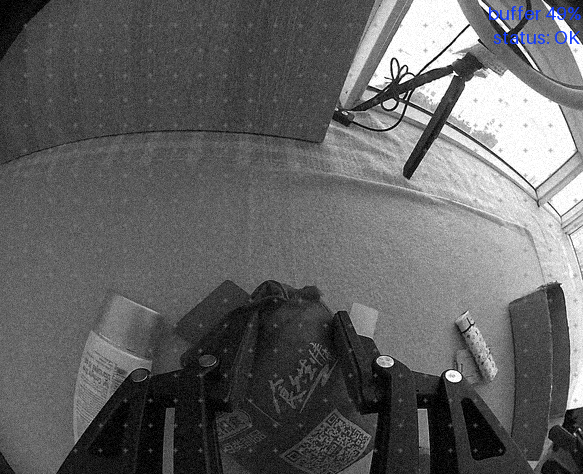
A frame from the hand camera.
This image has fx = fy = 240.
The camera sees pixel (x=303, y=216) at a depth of 19.3 cm.
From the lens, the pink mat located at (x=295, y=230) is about 18.4 cm away.
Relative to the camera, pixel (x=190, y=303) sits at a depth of 13.9 cm.
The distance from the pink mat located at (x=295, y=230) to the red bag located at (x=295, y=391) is 12.1 cm.
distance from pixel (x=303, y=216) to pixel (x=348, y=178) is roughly 6.7 cm
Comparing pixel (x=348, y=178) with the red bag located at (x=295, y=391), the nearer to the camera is the red bag located at (x=295, y=391).
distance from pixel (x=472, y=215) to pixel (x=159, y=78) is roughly 41.9 cm
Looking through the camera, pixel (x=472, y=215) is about 27.0 cm away.
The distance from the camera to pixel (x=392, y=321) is 16.5 cm.
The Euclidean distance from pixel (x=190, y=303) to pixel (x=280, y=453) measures 10.5 cm.
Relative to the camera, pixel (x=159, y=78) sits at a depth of 16.1 cm.
